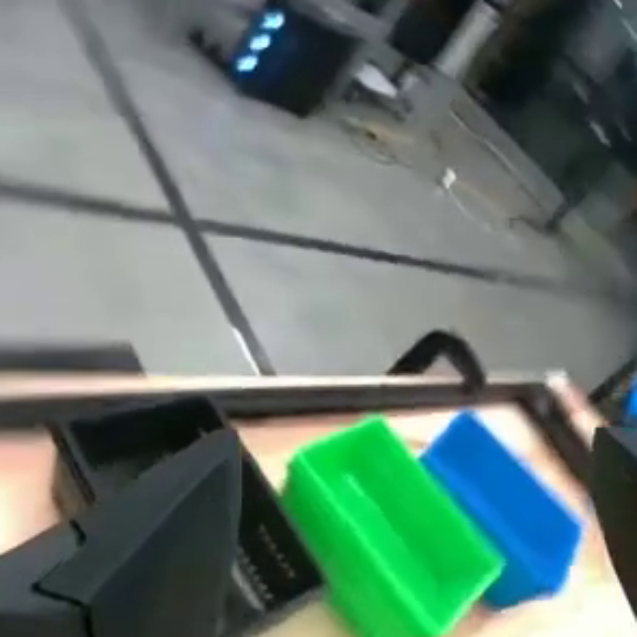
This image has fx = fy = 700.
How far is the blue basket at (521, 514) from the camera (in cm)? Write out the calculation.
Actual size ≈ 17.7 cm
Edges: (466, 413), (546, 595)
Size in the image = sqrt((546 - 466)^2 + (595 - 413)^2) = 199 px
Distance from the camera = focal length * actual size / size in the image = 700 * 17.7 / 199 = 62.3 cm
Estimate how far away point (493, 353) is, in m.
3.045
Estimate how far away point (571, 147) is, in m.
4.935
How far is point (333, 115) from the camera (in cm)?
400.8
